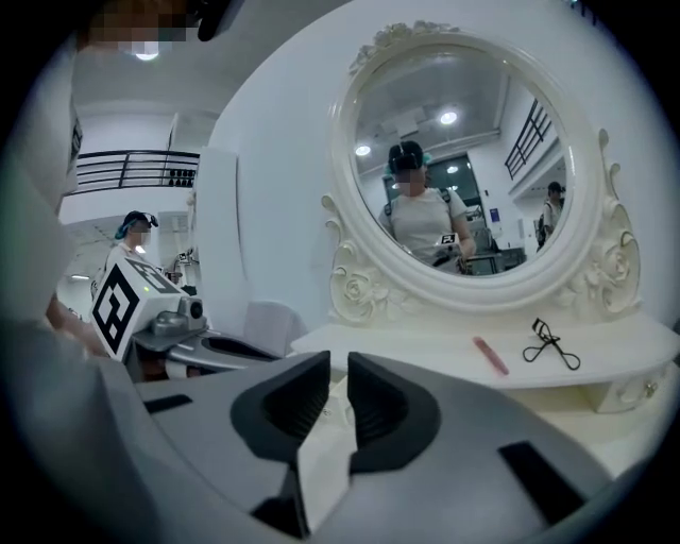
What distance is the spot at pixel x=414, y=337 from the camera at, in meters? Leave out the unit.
0.274
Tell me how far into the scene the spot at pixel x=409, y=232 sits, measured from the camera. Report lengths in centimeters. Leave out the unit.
29.0
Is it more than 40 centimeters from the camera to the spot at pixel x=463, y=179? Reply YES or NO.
NO
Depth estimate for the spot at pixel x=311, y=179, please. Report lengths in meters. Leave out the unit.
0.449
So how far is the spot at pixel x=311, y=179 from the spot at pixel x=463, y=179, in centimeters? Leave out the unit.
40.4
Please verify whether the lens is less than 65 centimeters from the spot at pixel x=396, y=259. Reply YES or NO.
YES
